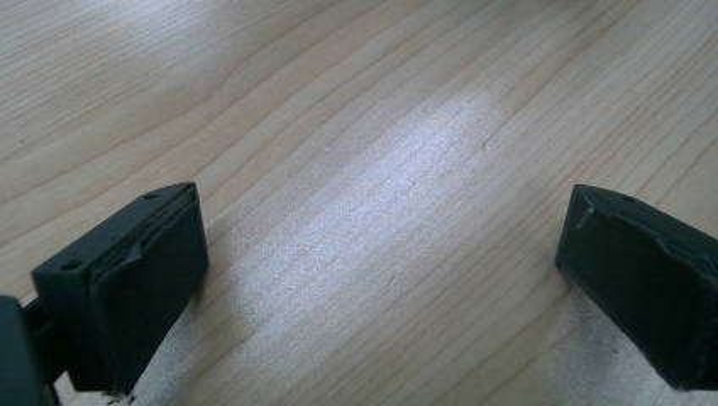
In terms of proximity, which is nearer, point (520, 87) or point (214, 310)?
point (214, 310)

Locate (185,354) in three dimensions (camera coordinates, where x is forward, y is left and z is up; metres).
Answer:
(0.088, 0.041, -0.037)

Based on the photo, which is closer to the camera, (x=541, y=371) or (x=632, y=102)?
(x=541, y=371)

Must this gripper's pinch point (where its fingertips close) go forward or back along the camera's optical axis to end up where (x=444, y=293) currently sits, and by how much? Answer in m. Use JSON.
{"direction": "back", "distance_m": 0.018}

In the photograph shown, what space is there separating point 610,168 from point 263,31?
0.399 feet

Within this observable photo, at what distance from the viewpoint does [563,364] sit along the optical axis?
0.289 feet

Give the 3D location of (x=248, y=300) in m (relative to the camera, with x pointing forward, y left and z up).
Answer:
(0.093, 0.028, -0.025)

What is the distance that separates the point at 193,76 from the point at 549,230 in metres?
0.119

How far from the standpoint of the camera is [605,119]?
0.116 metres

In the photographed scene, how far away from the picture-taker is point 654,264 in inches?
2.45

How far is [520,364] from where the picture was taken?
8.8 cm

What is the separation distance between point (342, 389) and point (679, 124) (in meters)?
0.130

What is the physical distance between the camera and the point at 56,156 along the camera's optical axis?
10.7cm

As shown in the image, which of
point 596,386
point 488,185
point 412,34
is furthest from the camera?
point 412,34

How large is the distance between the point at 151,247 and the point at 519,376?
0.086 meters

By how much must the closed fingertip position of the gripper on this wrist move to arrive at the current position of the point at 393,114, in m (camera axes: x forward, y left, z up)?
(0.003, -0.001, 0.035)

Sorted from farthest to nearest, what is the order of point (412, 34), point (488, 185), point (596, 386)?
point (412, 34)
point (488, 185)
point (596, 386)

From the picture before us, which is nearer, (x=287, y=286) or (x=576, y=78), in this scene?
(x=287, y=286)

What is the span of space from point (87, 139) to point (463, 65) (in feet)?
0.399

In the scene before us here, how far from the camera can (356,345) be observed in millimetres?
89

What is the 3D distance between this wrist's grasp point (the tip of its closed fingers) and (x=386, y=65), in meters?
0.054

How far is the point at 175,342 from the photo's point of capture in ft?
0.290

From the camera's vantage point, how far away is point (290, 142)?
11.1 centimetres

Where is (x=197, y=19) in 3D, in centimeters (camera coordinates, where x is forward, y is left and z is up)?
(13.0, 5.7, 6.5)

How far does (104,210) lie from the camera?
0.332ft

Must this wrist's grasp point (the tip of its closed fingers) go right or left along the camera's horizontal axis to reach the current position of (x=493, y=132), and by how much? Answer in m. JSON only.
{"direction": "right", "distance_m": 0.032}

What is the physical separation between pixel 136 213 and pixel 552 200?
105mm
